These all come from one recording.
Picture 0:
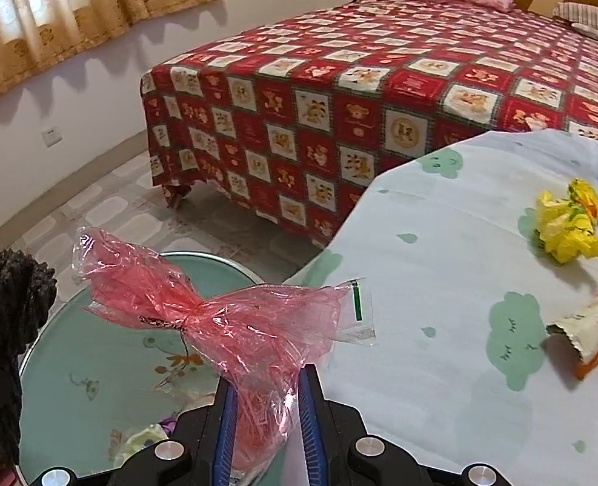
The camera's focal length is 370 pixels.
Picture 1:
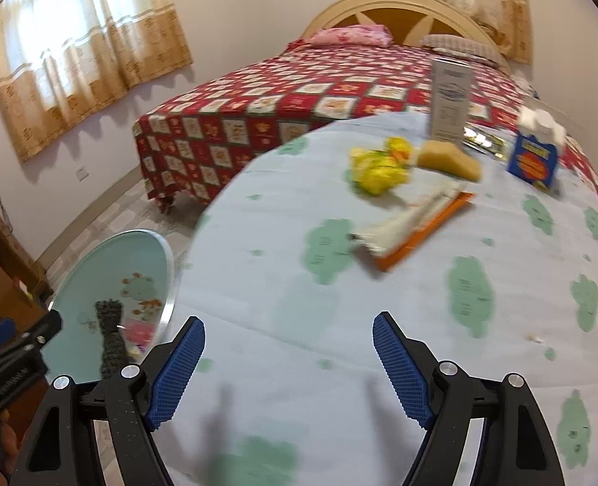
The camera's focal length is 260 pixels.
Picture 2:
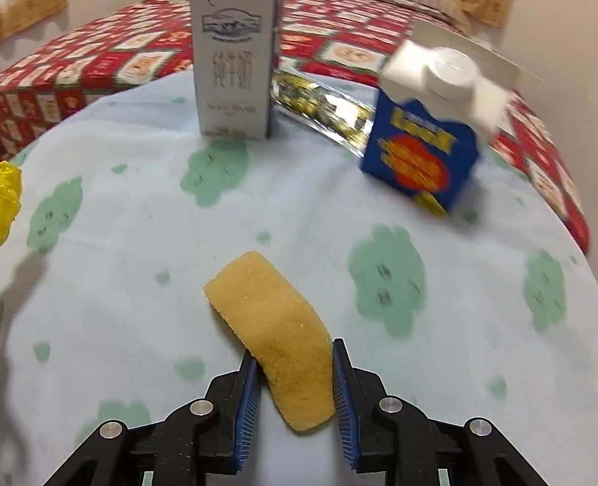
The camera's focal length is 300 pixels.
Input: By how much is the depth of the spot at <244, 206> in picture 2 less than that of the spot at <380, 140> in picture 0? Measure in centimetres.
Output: 45.4 centimetres
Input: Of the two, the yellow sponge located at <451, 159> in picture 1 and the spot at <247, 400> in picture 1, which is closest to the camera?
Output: The spot at <247, 400> in picture 1
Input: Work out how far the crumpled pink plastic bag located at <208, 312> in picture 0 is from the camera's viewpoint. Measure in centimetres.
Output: 12.5 centimetres
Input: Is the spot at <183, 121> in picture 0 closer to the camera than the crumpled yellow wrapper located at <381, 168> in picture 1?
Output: No
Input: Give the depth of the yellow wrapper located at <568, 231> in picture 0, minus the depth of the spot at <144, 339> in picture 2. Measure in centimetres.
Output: 9.4 centimetres
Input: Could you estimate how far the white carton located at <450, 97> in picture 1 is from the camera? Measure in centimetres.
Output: 25.5 centimetres
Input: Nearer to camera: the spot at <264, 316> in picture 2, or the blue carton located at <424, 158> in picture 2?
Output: The spot at <264, 316> in picture 2
